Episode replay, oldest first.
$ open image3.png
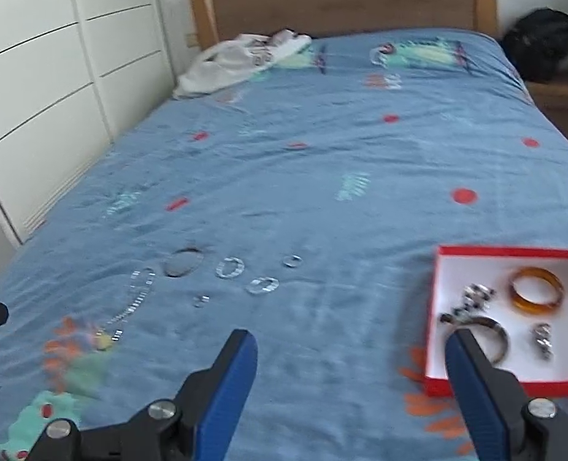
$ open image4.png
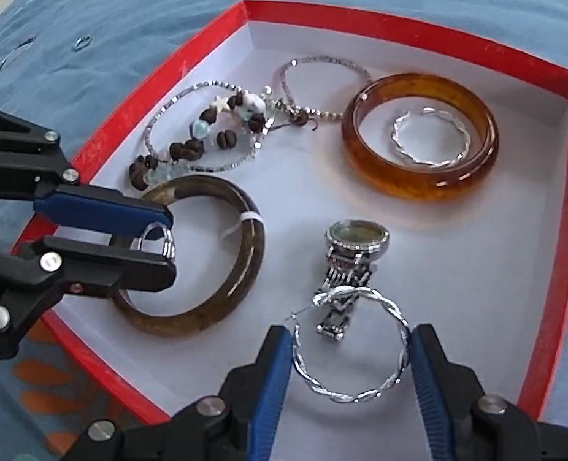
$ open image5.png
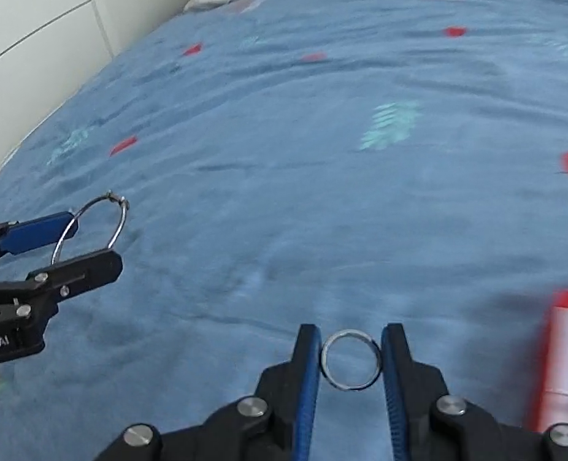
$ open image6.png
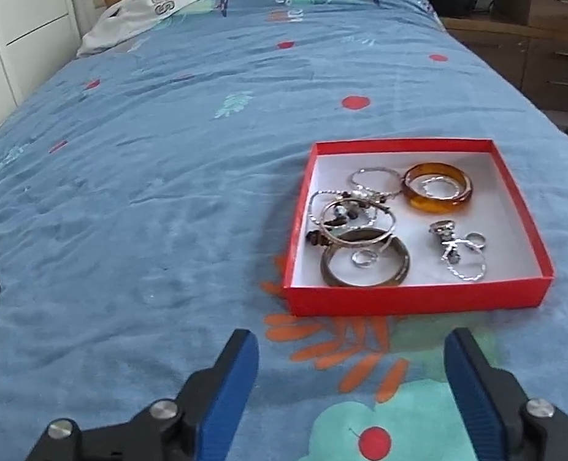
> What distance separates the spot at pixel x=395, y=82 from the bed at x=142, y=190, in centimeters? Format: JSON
{"result_cm": 44.4}
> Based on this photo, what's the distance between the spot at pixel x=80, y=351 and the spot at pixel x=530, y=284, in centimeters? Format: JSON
{"result_cm": 37.4}
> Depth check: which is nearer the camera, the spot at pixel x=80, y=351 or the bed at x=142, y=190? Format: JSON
{"result": "spot at pixel x=80, y=351"}
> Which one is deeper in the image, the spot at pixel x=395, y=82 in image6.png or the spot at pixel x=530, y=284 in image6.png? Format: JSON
{"result": "spot at pixel x=395, y=82 in image6.png"}
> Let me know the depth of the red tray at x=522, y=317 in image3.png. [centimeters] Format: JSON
{"result_cm": 37.0}
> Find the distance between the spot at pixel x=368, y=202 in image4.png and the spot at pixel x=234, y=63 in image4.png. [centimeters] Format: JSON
{"result_cm": 13.6}
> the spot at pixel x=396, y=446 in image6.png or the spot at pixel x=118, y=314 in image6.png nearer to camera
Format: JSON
{"result": "spot at pixel x=396, y=446 in image6.png"}
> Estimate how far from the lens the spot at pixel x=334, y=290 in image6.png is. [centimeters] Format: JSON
{"result_cm": 26.0}
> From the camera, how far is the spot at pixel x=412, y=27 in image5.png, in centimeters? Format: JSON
{"result_cm": 56.4}
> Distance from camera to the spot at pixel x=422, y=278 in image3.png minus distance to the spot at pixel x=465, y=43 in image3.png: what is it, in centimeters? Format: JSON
{"result_cm": -76.8}
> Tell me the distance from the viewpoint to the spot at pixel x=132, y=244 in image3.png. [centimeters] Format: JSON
{"result_cm": 66.9}
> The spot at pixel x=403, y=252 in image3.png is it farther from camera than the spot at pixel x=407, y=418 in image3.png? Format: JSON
{"result": true}
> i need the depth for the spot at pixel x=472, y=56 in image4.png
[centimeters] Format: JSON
{"result_cm": 15.6}
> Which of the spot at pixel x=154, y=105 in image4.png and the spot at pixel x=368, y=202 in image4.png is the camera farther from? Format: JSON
{"result": "spot at pixel x=154, y=105 in image4.png"}
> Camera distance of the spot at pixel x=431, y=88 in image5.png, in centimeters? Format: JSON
{"result_cm": 40.0}
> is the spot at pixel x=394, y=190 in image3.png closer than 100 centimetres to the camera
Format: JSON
{"result": true}
